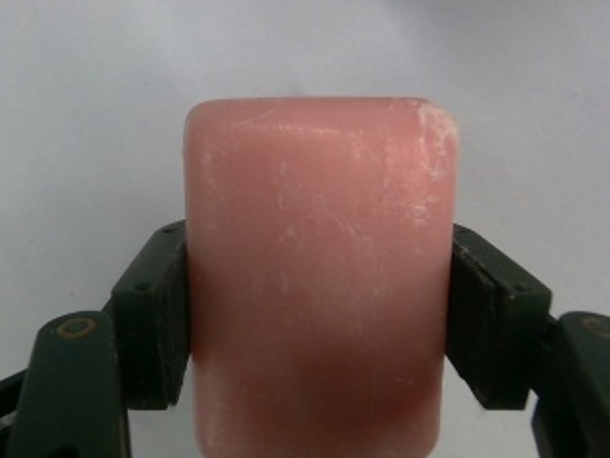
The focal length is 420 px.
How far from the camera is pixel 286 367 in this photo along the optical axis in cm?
7.7

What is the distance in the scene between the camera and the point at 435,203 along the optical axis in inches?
2.97

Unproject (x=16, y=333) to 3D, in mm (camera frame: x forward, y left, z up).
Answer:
(138, 101, -36)

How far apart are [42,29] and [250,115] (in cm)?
10.5

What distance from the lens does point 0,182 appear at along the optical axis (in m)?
0.132

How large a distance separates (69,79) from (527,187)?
160mm

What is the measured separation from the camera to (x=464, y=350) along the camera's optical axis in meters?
0.080

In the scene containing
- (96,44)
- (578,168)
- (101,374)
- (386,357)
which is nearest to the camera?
(101,374)

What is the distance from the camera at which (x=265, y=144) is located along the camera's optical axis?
0.071m

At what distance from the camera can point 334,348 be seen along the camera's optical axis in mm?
76

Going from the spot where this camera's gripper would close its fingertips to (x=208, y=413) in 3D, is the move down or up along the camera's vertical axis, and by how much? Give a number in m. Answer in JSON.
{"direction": "down", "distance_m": 0.030}

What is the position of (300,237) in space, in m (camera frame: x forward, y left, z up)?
(0.072, 0.001, -0.001)

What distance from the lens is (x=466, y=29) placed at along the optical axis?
0.463ft

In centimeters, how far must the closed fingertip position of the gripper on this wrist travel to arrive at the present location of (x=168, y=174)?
5.9

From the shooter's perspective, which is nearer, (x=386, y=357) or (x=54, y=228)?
(x=386, y=357)

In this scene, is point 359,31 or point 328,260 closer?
point 328,260

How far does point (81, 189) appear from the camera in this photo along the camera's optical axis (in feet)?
0.442

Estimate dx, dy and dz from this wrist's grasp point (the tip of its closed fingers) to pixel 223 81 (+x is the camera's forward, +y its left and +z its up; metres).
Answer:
(0.023, 0.028, 0.055)

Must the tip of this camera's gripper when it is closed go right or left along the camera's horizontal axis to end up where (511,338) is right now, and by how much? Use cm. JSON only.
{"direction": "right", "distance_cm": 3.3}

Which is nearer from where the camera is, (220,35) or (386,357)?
(386,357)

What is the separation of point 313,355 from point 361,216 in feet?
0.088

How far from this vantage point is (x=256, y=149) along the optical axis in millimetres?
71

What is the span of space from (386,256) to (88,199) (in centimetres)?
10.7

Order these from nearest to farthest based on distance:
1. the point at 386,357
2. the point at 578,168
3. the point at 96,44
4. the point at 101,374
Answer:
1. the point at 101,374
2. the point at 386,357
3. the point at 96,44
4. the point at 578,168

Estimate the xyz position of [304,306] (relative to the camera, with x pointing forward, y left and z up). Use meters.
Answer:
(0.075, 0.000, -0.014)

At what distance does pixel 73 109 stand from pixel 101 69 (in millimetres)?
16

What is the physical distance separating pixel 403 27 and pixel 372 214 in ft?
0.311
